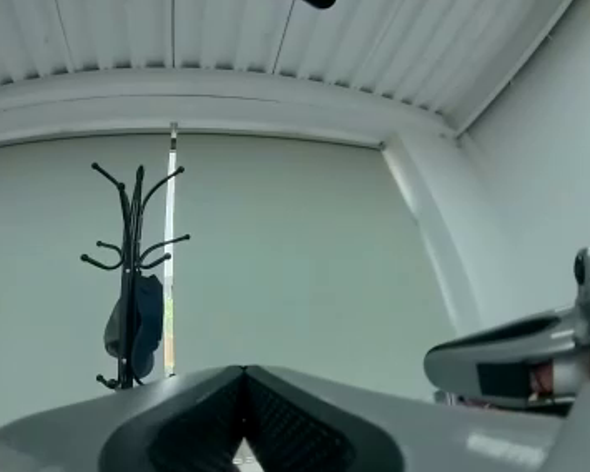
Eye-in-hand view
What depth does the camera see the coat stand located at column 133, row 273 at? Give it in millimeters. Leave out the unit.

579

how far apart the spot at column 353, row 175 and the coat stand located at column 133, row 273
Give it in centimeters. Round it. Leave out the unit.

164

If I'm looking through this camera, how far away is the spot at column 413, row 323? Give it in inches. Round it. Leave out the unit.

57

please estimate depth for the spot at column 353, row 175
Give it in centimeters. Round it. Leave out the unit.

185

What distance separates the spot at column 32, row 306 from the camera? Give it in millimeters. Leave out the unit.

747

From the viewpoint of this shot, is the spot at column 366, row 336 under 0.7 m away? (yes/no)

no

